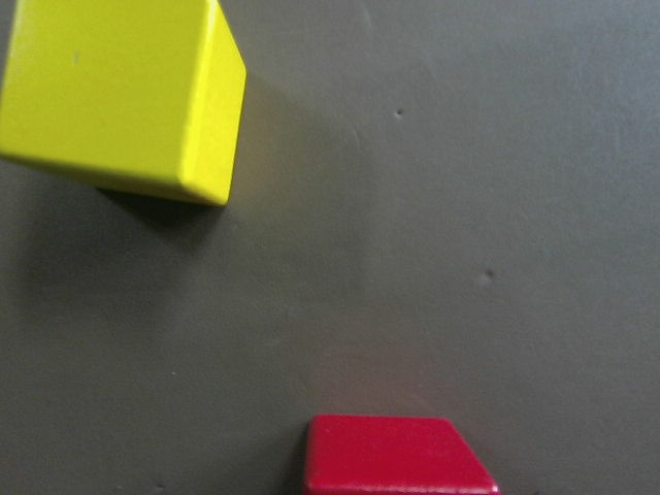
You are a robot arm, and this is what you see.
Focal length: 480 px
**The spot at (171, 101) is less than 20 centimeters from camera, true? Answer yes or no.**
yes

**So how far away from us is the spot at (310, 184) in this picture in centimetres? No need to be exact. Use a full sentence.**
In camera coordinates, the spot at (310, 184) has a depth of 17 centimeters.

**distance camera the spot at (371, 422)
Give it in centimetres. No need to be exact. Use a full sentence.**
The camera is separated from the spot at (371, 422) by 16 centimeters.

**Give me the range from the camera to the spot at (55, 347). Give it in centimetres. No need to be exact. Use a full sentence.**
The distance from the camera to the spot at (55, 347) is 16 centimeters.

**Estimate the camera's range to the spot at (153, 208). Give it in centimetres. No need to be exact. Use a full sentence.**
The camera depth at the spot at (153, 208) is 17 centimeters.

